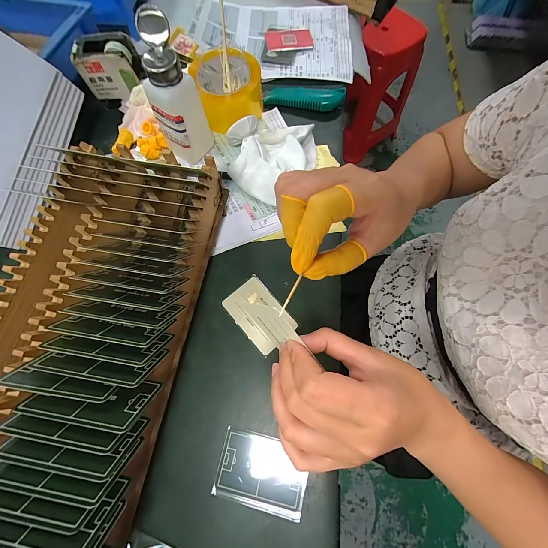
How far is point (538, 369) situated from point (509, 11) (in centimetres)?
246.9

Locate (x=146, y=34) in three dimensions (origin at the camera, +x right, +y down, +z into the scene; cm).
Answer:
(-13.3, -25.1, 26.5)

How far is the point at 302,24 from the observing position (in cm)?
48.7

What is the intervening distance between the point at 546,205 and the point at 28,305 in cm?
46.8

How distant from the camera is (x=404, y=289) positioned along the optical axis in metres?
0.383

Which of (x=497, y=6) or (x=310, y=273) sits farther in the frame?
(x=497, y=6)

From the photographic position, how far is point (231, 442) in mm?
263

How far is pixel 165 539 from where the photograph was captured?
0.774 feet

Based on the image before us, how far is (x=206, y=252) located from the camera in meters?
0.315

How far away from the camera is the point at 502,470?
194 millimetres

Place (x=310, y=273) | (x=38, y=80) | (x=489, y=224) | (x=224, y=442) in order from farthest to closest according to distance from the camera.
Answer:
(x=38, y=80), (x=224, y=442), (x=489, y=224), (x=310, y=273)

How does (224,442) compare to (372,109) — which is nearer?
(224,442)

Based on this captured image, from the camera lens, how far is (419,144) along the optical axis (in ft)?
1.076

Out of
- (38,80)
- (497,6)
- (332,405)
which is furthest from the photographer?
(497,6)

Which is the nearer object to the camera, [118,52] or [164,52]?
[164,52]

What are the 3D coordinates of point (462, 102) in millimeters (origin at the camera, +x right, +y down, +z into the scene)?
(1077, -976, 1438)

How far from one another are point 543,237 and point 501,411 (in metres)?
0.143

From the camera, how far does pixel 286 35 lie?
1.510 feet

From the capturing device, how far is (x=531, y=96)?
20.6 centimetres

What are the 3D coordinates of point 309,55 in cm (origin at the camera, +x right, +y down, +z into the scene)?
(6.4, -39.2, 45.4)

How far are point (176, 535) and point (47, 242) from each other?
1.052ft

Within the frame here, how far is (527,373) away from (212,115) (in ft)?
1.540

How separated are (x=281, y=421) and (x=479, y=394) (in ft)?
0.613
